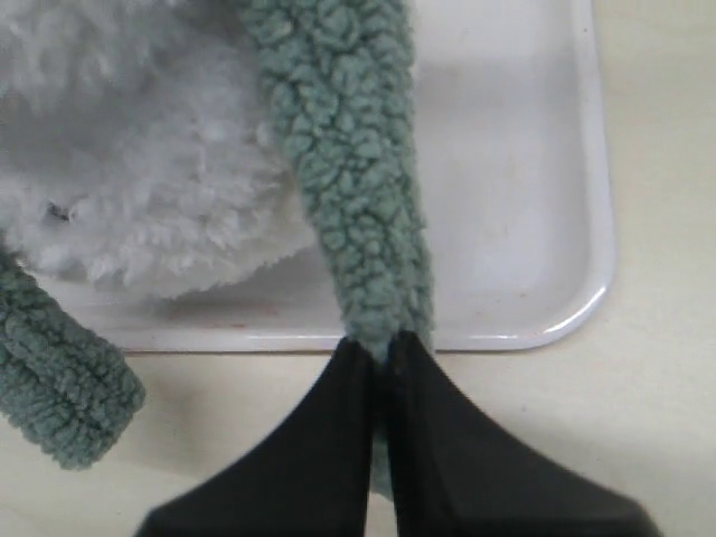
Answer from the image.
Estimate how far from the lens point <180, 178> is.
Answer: Its depth is about 4.9 in.
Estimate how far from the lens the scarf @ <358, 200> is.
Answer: Its depth is about 4.2 in.
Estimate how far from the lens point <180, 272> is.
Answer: Its depth is about 5.7 in.
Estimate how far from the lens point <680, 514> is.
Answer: Its depth is about 6.5 in.
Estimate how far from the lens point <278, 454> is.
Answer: Its depth is about 2.8 in.
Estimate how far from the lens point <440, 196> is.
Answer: Its depth is about 8.2 in.
